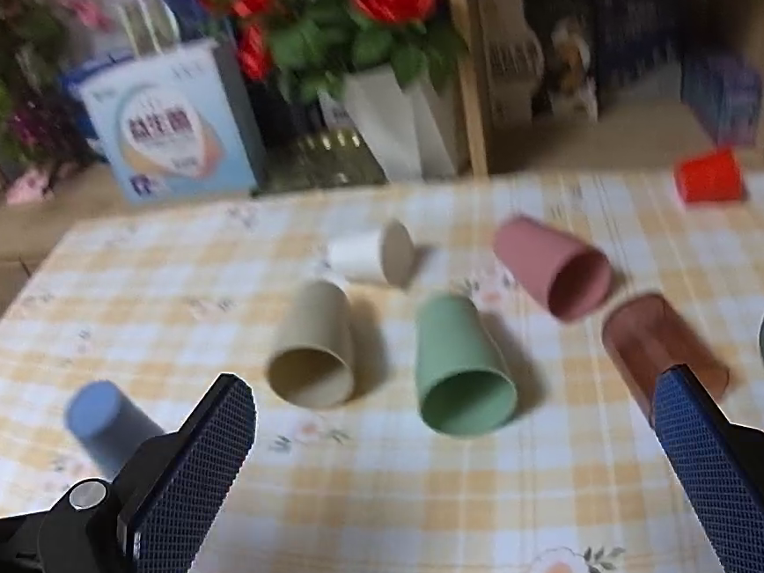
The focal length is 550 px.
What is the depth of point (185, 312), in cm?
55.2
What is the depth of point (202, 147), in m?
0.78
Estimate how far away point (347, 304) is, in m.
0.49
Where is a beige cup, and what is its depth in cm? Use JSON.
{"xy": [304, 378], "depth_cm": 44.8}
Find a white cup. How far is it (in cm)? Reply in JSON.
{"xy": [377, 254], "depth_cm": 50.6}
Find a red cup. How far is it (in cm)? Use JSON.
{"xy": [714, 175], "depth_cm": 56.0}
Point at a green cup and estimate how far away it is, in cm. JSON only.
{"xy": [465, 350], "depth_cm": 37.6}
